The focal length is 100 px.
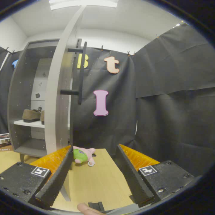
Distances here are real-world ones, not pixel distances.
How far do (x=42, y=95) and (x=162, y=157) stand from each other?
120.8 cm

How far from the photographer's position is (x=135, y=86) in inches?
43.81

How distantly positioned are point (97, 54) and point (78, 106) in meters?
0.800

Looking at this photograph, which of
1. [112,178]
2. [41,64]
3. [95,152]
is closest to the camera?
[112,178]

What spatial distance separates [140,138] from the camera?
1.013 m

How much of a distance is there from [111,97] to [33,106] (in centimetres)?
79.2

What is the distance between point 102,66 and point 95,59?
0.501 ft

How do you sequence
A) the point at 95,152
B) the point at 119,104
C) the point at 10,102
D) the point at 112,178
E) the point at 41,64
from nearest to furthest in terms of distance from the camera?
1. the point at 10,102
2. the point at 112,178
3. the point at 41,64
4. the point at 95,152
5. the point at 119,104

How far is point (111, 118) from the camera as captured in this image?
108.0 cm

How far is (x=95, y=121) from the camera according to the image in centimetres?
104.9

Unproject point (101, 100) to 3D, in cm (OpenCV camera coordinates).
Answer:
(-6.2, -9.2, 104.8)

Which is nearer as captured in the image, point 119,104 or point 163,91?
point 163,91

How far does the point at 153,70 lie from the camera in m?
0.781

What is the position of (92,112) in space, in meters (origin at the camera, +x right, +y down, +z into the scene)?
(-0.166, 0.062, 1.040)

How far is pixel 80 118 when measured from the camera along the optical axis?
3.342 ft

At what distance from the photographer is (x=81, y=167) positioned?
556 millimetres

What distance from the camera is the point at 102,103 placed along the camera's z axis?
1.050m

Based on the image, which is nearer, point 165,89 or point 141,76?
point 165,89

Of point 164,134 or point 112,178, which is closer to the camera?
point 112,178

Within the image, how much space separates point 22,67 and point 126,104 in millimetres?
1083

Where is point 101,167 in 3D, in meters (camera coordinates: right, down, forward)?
(-0.021, 0.518, 0.592)

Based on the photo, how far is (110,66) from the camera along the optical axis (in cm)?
106.1

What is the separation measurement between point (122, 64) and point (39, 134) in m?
1.259
